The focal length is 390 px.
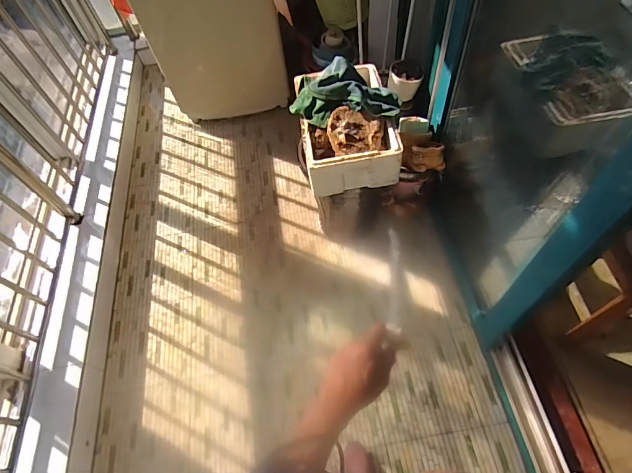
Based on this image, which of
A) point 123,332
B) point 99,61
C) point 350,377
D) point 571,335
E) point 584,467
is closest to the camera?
point 350,377

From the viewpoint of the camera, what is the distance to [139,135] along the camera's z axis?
2.006 meters

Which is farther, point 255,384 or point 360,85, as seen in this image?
point 255,384

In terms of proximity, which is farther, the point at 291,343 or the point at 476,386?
the point at 291,343

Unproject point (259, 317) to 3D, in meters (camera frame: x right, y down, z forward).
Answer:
(-0.212, 0.307, 1.478)

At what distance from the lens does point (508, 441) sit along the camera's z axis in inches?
45.06

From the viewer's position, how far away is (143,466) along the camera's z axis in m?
1.237

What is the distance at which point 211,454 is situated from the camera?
122.7 centimetres

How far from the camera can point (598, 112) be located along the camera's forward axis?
1.083 m

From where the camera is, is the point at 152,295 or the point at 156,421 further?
the point at 152,295

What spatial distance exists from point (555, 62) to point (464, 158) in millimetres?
359

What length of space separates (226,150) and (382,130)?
0.874 m

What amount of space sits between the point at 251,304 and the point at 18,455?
789mm

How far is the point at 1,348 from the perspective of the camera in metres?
1.308

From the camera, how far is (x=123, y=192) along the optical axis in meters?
1.744

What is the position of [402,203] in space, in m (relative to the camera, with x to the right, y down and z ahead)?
(0.331, -0.125, 1.495)

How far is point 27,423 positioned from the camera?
3.845 ft

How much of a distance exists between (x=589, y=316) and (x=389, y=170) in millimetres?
745

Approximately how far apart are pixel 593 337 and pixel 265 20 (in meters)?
1.680

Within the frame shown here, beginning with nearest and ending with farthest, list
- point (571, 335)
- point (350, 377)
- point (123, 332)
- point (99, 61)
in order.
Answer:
point (350, 377) < point (571, 335) < point (123, 332) < point (99, 61)

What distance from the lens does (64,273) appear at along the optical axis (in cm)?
145.1

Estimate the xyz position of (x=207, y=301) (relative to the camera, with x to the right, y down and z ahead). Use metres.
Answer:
(-0.412, 0.249, 1.500)

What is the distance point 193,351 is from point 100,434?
14.87 inches
